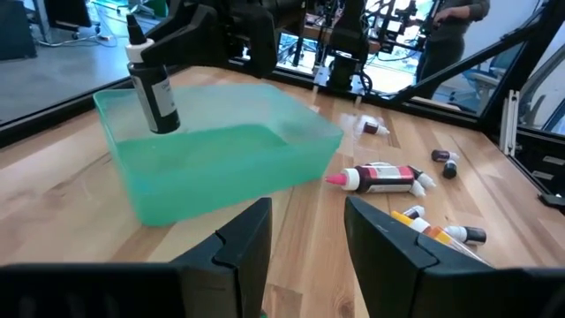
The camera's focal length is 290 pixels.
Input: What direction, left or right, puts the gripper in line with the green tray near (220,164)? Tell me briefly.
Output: left
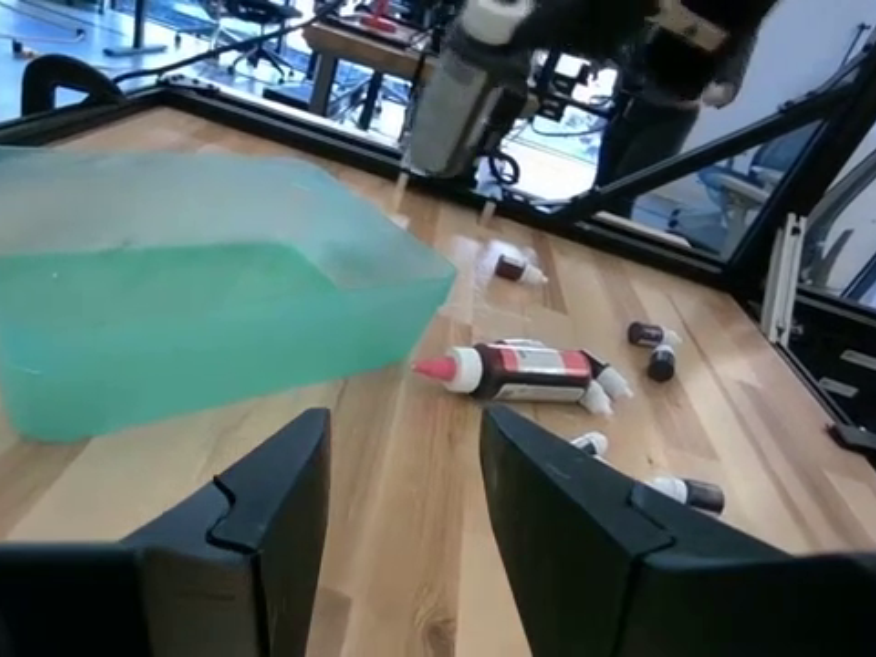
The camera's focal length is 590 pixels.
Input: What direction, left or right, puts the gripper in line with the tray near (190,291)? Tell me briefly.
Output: left
